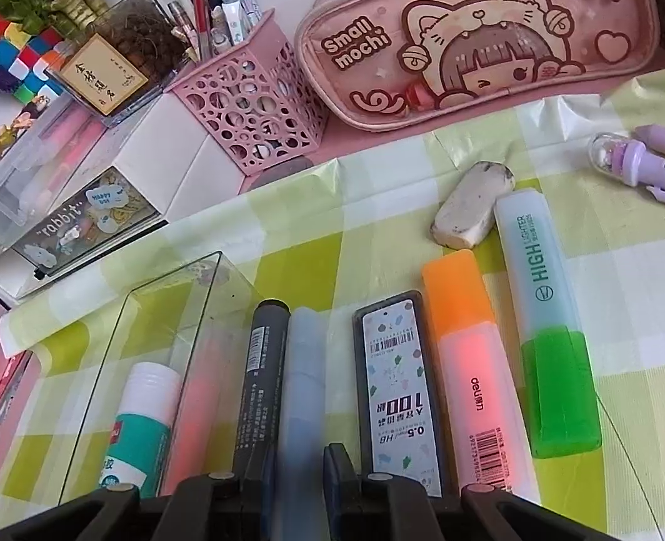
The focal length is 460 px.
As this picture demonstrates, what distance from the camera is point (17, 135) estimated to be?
0.271 metres

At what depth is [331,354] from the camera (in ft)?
0.661

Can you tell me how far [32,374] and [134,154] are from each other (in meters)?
0.242

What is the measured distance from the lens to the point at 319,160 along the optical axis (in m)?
0.322

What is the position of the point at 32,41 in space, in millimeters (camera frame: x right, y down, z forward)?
(-225, -192, 278)

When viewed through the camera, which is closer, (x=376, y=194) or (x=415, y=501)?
(x=415, y=501)

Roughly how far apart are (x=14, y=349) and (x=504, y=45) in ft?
1.319

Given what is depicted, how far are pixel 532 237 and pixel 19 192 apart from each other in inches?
11.99

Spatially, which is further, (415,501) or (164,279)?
(164,279)

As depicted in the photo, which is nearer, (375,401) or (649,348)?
(649,348)

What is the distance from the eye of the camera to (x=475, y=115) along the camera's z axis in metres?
0.262

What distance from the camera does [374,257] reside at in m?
0.229

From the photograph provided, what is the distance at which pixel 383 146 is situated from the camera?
25.3cm

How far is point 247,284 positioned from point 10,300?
0.274m

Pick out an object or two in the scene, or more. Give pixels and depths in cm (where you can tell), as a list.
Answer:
- black marker (257, 374)
- pale blue marker (307, 362): 17.4 cm

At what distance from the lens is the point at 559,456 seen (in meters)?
0.125

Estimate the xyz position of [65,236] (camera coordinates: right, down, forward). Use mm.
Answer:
(-184, -30, 287)

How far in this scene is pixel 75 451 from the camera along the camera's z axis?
0.249 m
